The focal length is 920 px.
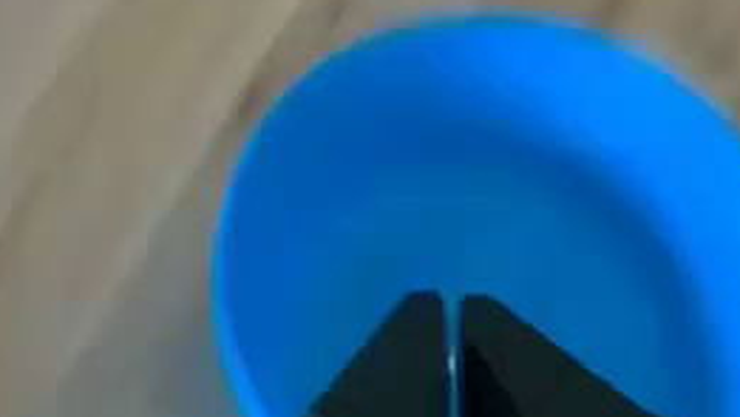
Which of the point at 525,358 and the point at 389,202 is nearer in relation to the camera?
the point at 525,358

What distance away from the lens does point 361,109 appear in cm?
21.1

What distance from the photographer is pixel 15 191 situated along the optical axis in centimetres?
22.3

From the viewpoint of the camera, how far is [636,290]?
8.91 inches

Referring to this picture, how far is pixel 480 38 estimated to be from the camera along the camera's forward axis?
0.211 meters

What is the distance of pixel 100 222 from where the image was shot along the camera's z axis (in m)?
0.222

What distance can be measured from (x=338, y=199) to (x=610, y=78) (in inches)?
2.75

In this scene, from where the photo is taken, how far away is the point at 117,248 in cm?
22.0

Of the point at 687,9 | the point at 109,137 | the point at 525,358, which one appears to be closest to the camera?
the point at 525,358

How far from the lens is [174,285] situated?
21.8 cm

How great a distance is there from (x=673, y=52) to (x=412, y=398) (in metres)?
0.223

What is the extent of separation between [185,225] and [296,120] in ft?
0.157

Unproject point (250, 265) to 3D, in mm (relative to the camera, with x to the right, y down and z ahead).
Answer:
(-25, 12, 192)

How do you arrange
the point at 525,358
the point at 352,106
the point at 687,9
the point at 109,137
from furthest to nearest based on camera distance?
the point at 687,9, the point at 109,137, the point at 352,106, the point at 525,358

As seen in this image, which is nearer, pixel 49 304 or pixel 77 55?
pixel 49 304

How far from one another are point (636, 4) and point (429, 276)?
0.119 meters

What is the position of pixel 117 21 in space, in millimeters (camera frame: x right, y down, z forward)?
(-69, -51, 249)

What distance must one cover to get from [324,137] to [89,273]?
0.212 ft

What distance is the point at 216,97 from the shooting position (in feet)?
0.796

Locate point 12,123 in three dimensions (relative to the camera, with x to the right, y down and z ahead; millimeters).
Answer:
(-90, -21, 231)

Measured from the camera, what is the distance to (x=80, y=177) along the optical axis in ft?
0.745

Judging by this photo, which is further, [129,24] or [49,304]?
[129,24]

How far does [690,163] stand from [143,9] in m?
0.149
